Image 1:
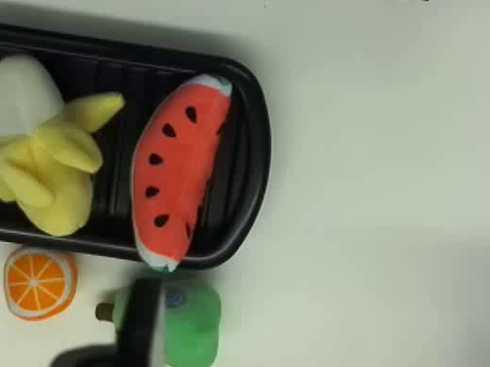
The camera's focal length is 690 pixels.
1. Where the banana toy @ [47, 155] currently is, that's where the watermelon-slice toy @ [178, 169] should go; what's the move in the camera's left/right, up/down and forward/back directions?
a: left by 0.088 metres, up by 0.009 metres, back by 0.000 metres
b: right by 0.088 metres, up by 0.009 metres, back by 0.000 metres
a
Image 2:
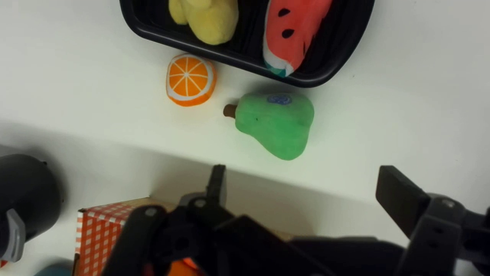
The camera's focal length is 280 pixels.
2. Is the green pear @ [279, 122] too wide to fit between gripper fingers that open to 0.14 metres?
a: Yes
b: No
b
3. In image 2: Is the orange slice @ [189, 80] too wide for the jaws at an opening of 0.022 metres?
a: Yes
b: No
a
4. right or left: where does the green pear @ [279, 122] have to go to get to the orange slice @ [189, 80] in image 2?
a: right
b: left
b
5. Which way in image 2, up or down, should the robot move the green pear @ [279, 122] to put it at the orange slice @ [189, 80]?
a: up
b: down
a
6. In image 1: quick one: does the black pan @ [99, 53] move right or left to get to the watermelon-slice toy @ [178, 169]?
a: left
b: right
b
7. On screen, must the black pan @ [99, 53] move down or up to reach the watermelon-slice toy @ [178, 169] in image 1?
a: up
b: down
b
